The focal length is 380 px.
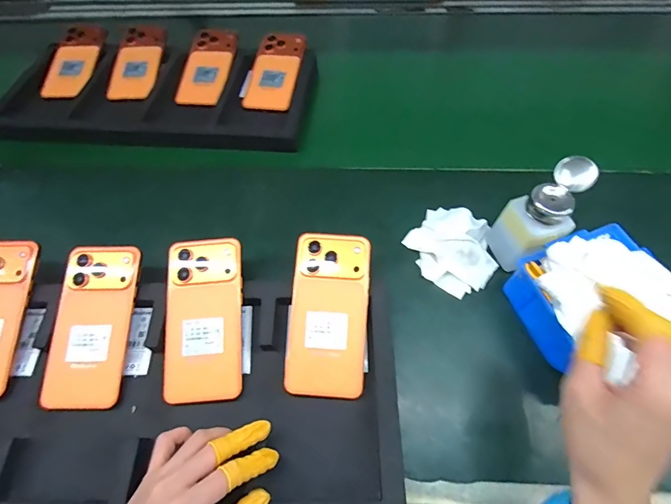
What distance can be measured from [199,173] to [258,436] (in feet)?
1.22

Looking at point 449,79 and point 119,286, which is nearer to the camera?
point 119,286

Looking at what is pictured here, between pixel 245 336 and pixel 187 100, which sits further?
pixel 187 100

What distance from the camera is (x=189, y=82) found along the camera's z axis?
23.88 inches

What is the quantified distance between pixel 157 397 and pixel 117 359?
0.06 m

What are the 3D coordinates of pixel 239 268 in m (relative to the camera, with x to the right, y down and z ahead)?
(-0.102, 0.018, 0.401)

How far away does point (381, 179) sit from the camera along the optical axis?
0.50 meters

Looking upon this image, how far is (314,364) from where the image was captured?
37.2 centimetres

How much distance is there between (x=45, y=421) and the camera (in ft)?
1.18

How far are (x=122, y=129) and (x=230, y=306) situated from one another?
1.186ft

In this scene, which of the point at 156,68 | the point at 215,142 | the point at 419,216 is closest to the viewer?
the point at 419,216

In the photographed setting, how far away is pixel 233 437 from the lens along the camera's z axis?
0.32m

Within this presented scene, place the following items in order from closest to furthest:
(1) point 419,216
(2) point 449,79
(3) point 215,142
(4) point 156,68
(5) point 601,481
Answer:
(5) point 601,481
(1) point 419,216
(3) point 215,142
(4) point 156,68
(2) point 449,79

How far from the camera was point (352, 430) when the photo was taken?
0.34 meters

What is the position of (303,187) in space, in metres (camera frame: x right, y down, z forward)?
(-0.043, -0.087, 0.505)

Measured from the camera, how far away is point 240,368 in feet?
1.24

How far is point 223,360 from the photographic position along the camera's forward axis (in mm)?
378

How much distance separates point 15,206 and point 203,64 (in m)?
0.34

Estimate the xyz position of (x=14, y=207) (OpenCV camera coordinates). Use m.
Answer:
(-0.436, -0.060, 0.512)

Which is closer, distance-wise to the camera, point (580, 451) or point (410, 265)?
point (580, 451)

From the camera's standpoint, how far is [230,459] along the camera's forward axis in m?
0.31

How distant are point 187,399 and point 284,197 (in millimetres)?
264

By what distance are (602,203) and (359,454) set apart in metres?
0.47
